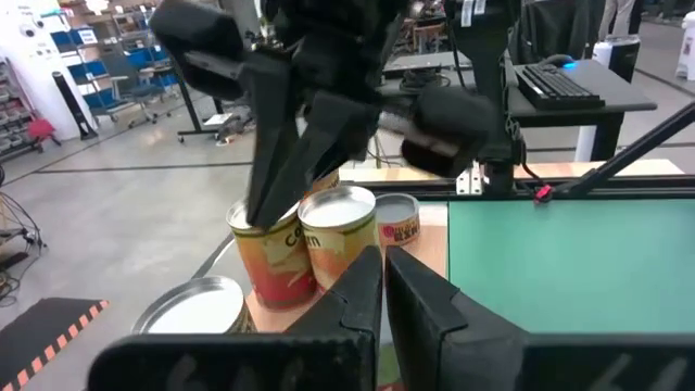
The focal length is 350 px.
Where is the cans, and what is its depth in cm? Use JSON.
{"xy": [339, 230], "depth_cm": 27.7}
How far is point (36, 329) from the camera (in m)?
1.80
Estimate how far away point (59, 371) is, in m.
1.54
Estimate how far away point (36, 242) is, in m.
2.60
